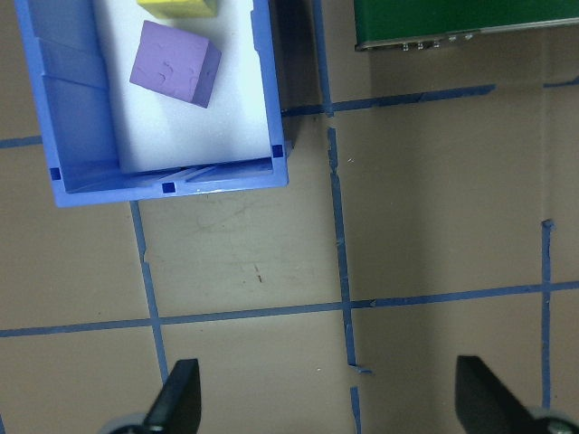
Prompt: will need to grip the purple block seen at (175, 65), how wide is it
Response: Probably around 0.08 m.

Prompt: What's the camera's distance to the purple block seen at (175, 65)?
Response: Somewhere near 0.38 m.

